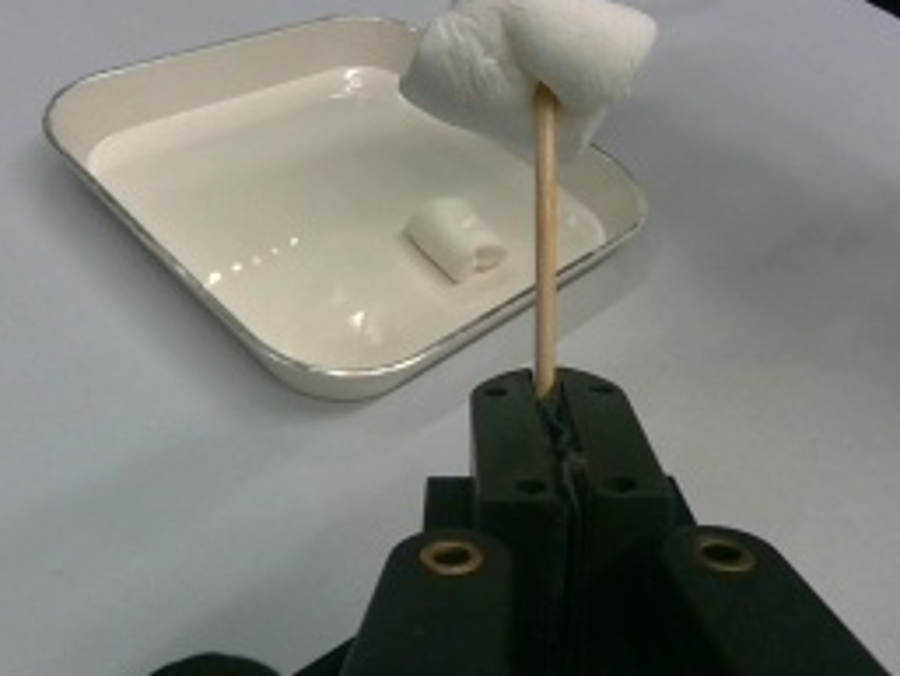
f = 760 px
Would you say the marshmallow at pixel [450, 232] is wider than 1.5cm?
yes
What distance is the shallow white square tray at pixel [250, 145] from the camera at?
approx. 26.1cm
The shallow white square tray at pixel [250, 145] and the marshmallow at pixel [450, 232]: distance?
approx. 8.1cm
